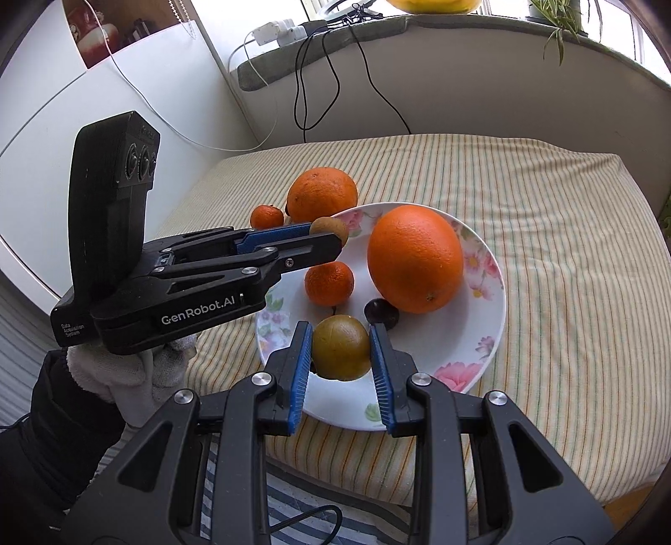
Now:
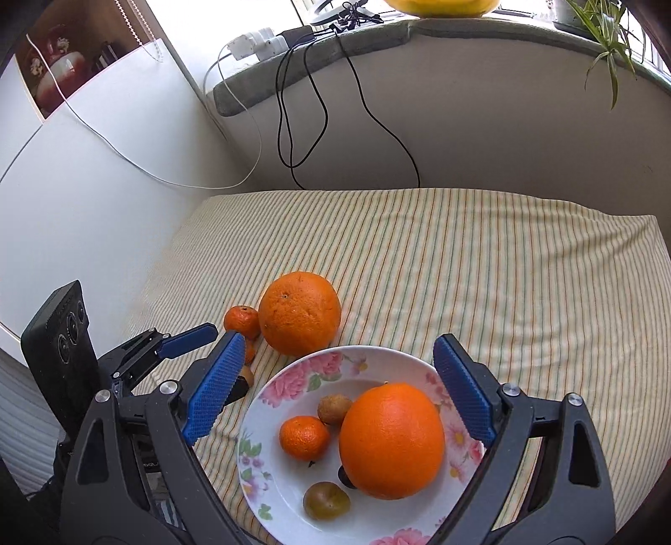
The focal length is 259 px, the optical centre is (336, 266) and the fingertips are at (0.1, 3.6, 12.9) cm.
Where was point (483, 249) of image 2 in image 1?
[468, 165]
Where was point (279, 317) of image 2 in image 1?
[309, 187]
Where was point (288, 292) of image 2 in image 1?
[316, 174]
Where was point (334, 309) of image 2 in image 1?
[353, 188]
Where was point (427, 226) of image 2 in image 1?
[421, 154]
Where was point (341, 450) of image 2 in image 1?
[368, 260]
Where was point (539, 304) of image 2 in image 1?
[518, 196]
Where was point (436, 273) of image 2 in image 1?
[432, 179]
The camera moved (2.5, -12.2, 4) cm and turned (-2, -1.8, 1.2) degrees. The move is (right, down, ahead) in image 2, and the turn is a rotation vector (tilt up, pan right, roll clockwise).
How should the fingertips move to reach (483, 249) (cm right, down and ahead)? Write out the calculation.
In image 1: (468, 165)
Lens distortion: too large to triangulate
Estimated depth ≈ 22.4 cm
Right of the camera ≈ 14.4 cm
Down from the camera ≈ -1.7 cm
Offset = (right, down, depth) - fingertips = (14.4, -1.7, 22.4) - (0.1, 3.6, 12.9) = (14.3, -5.3, 9.5) cm
Would the fingertips close on that exact spot? no
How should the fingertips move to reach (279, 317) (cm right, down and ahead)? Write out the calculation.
In image 1: (309, 187)
Lens distortion: small
Without the rotation = (309, 187) rotated by (2, 1.8, -1.2) degrees = (315, 178)
Disparity in y = 178 - 317 = -139 px
Pixels from centre = 178 - 266 = -88 px
Depth = (focal length × move down - pixels from centre × move ahead) / disparity = (259 × (-12.2) - (-88) × 4) / (-139) = (-3159.8 - (-352)) / (-139) = -2807.8 / (-139) = 20.2 cm
Right of the camera ≈ -4.6 cm
Down from the camera ≈ 4.1 cm
Offset = (right, down, depth) - fingertips = (-4.6, 4.1, 20.2) - (0.1, 3.6, 12.9) = (-4.7, 0.5, 7.3) cm
Would the fingertips close on that exact spot? no
